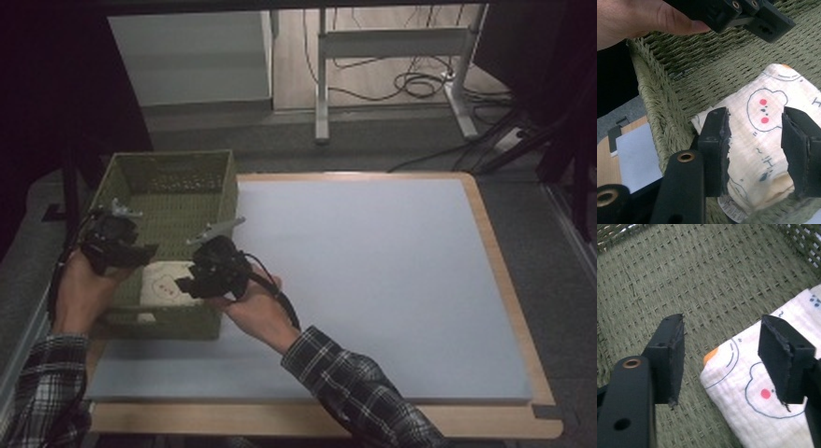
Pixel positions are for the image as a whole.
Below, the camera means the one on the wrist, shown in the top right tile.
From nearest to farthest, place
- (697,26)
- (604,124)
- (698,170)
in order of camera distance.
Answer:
(698,170) < (697,26) < (604,124)

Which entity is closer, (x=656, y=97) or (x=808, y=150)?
(x=808, y=150)

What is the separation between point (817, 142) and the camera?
0.067 meters

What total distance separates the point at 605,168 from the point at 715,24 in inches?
10.36

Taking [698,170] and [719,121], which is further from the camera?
[719,121]

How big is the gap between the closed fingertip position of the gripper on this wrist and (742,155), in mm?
95

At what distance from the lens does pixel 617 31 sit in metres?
0.152

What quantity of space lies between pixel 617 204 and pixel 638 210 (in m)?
0.011

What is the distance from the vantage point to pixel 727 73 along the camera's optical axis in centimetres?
30.5

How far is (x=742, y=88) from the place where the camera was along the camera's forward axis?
25.0cm

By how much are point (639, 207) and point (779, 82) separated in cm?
20.6

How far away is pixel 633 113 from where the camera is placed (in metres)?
1.309

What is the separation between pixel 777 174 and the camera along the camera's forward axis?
17.2cm

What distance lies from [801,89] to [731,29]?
0.154 metres

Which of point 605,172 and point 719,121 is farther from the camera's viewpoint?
point 605,172

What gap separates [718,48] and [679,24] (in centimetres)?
18.4

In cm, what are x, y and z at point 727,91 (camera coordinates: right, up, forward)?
(2.6, 2.8, 28.3)

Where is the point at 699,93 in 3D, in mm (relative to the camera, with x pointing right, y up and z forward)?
(-13, 26, 299)

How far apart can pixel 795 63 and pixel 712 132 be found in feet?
0.780

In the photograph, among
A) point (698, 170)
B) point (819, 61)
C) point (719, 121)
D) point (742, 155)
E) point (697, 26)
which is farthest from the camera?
point (819, 61)

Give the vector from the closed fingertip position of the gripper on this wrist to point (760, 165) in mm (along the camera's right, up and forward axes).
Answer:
(23, -43, 73)

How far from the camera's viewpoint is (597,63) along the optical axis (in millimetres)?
994

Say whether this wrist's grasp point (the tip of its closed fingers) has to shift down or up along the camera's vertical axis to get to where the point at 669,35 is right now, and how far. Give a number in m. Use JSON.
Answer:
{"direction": "up", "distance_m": 0.110}

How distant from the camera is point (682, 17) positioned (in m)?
0.146

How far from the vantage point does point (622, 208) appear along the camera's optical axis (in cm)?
5.5

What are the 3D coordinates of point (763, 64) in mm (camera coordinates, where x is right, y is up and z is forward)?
(81, 70, 291)

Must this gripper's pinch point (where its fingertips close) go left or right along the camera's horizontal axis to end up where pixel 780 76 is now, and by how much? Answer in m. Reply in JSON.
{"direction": "right", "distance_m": 0.060}
